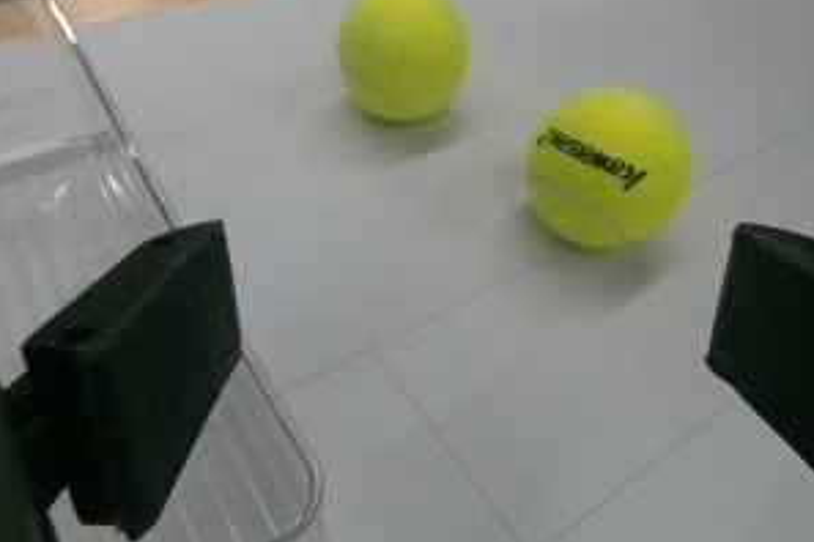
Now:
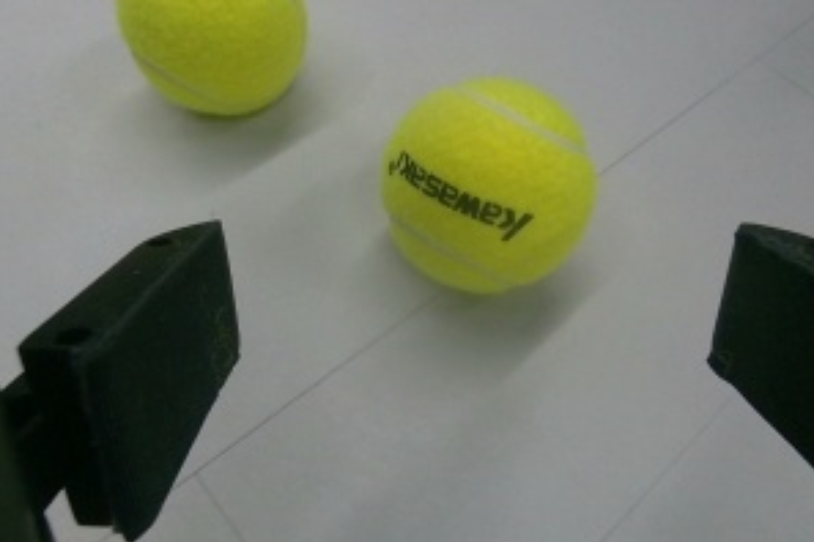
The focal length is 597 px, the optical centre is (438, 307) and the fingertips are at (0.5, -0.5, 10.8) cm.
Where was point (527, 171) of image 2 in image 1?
[645, 139]
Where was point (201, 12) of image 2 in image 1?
[404, 37]
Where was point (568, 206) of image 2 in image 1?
[673, 171]
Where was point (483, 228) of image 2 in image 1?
[610, 179]
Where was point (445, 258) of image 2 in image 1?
[576, 206]
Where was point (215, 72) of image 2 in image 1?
[405, 81]
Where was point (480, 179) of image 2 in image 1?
[611, 142]
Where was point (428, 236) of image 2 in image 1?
[566, 187]
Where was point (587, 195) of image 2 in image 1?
[686, 169]
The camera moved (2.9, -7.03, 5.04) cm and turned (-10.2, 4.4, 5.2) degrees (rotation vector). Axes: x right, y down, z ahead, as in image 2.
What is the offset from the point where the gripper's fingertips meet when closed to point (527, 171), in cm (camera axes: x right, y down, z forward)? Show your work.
In image 1: (645, 139)
Lens distortion: small
Corrected for the turn = (645, 139) rotated by (10.2, -4.4, -5.2) degrees = (586, 5)
Shift in y = 5 - 171 = -166 px
Pixels from centre = 5 - 307 = -302 px
Depth = (focal length · move down - pixels from centre · move ahead) / shift = (597 · (-7.03) - (-302) · 5.04) / (-166) = (-4196.91 - (-1522.08)) / (-166) = -2674.83 / (-166) = 16.1 cm
Right of the camera = (x - centre x) · depth / focal length = (527 - 438) · 16.1 / 597 = 2.4 cm
Down from the camera = (y - centre y) · depth / focal length = (171 - 307) · 16.1 / 597 = -3.7 cm
Offset = (right, down, depth) - fingertips = (2.4, -3.7, 16.1) - (0.5, -0.5, 10.8) = (1.9, -3.2, 5.3) cm
Between the fingers? no
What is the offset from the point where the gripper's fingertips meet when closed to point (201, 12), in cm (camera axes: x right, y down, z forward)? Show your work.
In image 1: (404, 37)
Lens distortion: small
Corrected for the turn = (404, 37) rotated by (10.2, -4.4, -5.2) degrees = (319, -100)
Shift in x = 319 - 201 = 118 px
Pixels from centre = 319 - 438 = -119 px
Depth = (focal length · move right - pixels from centre · move ahead) / shift = (597 · 2.9 - (-119) · 5.04) / 118 = (1731.3 - (-599.76)) / 118 = 2331.06 / 118 = 19.8 cm
Right of the camera = (x - centre x) · depth / focal length = (201 - 438) · 19.8 / 597 = -7.9 cm
Down from the camera = (y - centre y) · depth / focal length = (12 - 307) · 19.8 / 597 = -9.8 cm
Offset = (right, down, depth) - fingertips = (-7.9, -9.8, 19.8) - (0.5, -0.5, 10.8) = (-8.4, -9.3, 9.0) cm
Between the fingers? no
